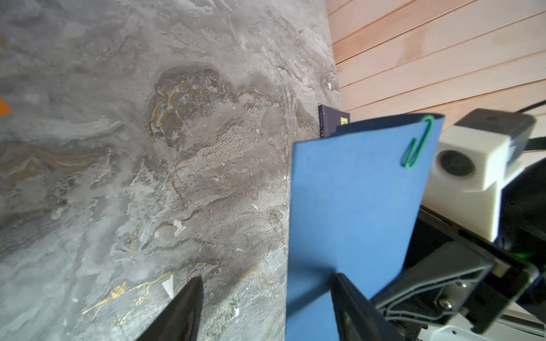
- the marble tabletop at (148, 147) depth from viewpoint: 16.3 cm
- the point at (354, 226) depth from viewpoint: 8.6 cm
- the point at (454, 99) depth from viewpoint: 45.4 cm
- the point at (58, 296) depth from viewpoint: 11.9 cm
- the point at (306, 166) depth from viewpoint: 6.2 cm
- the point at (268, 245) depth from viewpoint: 26.7 cm
